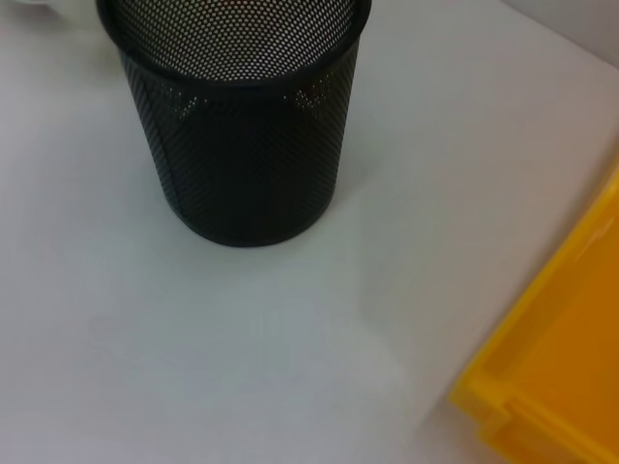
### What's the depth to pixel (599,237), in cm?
26 cm

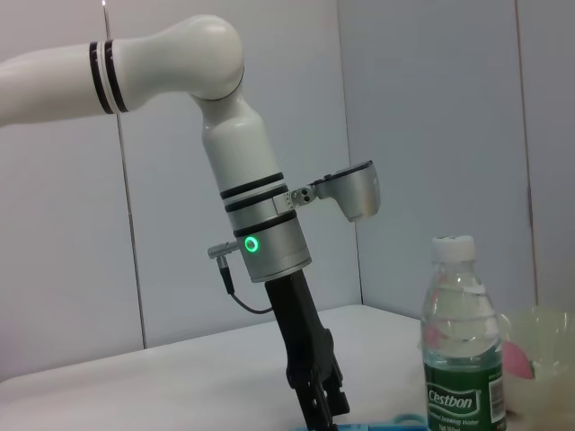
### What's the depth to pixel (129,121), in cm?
83 cm

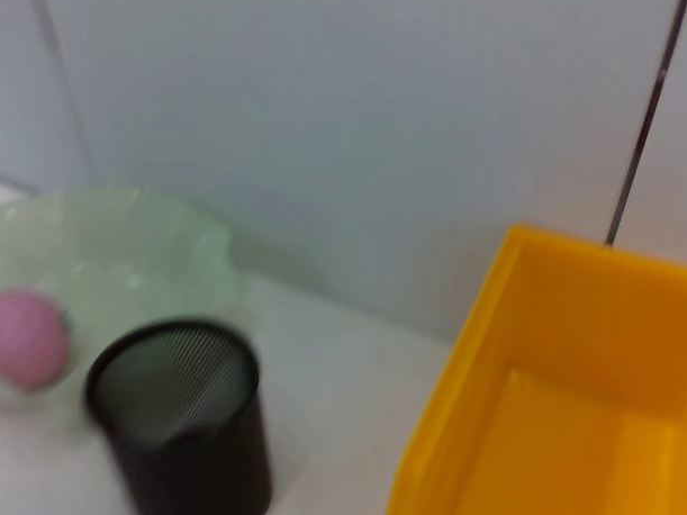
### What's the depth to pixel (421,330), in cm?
50 cm

